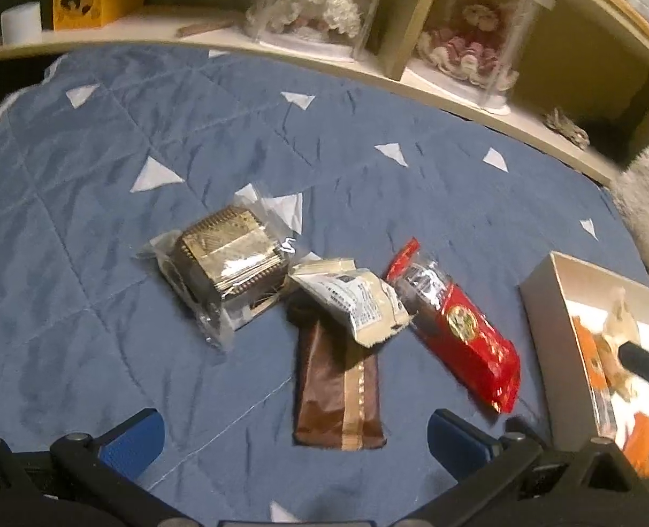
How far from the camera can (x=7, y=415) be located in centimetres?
14.3

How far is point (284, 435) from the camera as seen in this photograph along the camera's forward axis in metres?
0.197

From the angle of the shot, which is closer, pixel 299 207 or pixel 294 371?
pixel 294 371

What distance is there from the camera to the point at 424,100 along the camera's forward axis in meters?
0.503

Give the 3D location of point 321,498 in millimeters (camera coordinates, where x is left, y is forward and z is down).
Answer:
(0, 181, 120)

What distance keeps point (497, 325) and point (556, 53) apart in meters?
0.697

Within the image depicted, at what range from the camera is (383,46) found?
1.651 feet

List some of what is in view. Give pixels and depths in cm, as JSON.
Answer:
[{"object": "white box", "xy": [549, 352], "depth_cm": 28.0}, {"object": "brown bar", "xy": [337, 395], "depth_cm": 21.4}, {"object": "low wooden shelf", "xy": [404, 58], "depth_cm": 46.9}, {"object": "white packet", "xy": [356, 304], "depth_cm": 21.8}, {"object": "red packet", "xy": [463, 328], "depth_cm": 25.1}, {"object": "blue quilt", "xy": [83, 197], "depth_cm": 24.0}]

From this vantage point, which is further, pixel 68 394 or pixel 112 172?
pixel 112 172

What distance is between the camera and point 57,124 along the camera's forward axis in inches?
10.95

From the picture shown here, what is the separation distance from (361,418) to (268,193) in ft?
0.568

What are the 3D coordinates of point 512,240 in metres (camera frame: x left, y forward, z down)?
(-0.189, 0.370, -0.028)

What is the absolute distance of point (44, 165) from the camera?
0.247 meters

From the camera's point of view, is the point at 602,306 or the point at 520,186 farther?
the point at 520,186

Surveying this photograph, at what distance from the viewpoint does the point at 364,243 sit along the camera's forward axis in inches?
11.67

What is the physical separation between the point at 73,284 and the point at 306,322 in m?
0.144

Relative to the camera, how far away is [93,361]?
181mm

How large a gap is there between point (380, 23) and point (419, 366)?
480 mm
